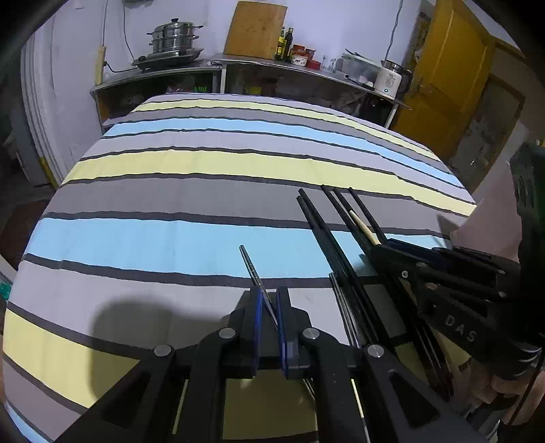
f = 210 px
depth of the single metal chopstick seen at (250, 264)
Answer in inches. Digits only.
5.5
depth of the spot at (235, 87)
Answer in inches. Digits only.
41.0
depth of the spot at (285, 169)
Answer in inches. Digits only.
8.3
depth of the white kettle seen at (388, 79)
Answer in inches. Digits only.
30.5
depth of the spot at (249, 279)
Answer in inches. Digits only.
5.2
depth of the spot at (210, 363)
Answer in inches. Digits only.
2.4
